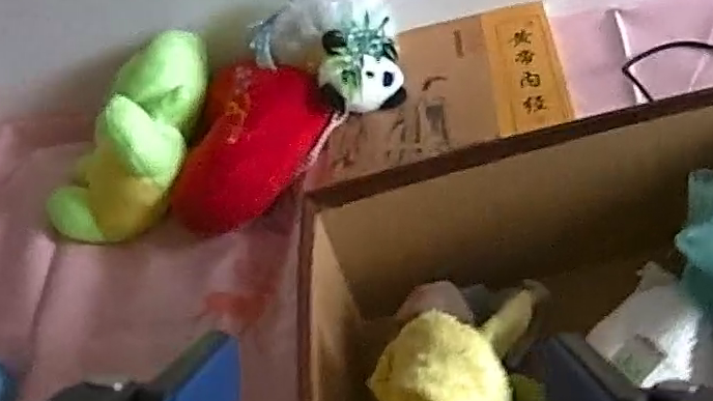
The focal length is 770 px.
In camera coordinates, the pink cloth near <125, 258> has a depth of 56.0 cm.
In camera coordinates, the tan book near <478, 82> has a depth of 58.6 cm.
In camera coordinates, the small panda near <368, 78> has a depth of 57.6 cm.
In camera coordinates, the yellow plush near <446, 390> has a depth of 29.3 cm.
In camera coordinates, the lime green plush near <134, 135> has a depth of 51.3 cm.
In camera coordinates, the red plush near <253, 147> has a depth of 53.7 cm.
